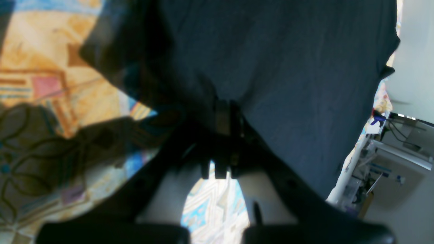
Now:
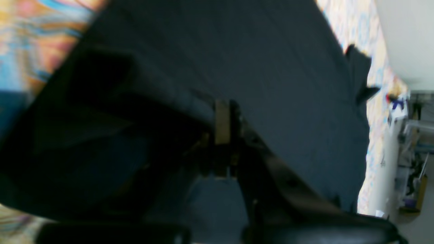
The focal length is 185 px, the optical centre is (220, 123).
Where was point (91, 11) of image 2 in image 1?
out of view
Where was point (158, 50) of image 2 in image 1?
out of view
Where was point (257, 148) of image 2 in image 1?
on the gripper
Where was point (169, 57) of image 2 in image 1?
out of view
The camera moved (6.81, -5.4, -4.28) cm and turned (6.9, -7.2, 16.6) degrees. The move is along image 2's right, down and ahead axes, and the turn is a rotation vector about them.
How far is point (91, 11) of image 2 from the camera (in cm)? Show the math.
Same point in image 1: out of view, so can't triangulate
Depth by eye ≈ 12.5 cm
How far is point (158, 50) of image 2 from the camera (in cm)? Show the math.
Same point in image 1: out of view, so can't triangulate
Depth by eye ≈ 15.6 cm
